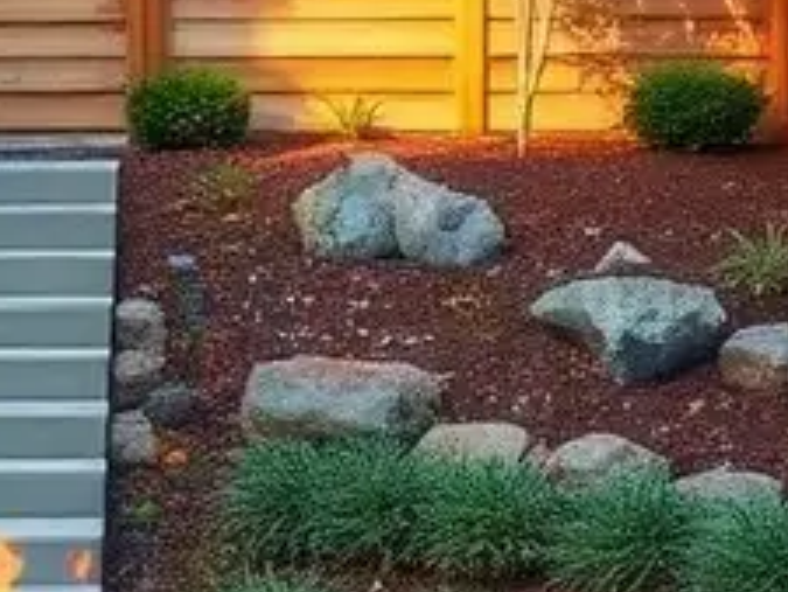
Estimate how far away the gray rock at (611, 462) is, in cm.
992.2
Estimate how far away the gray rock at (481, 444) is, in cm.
1007.8
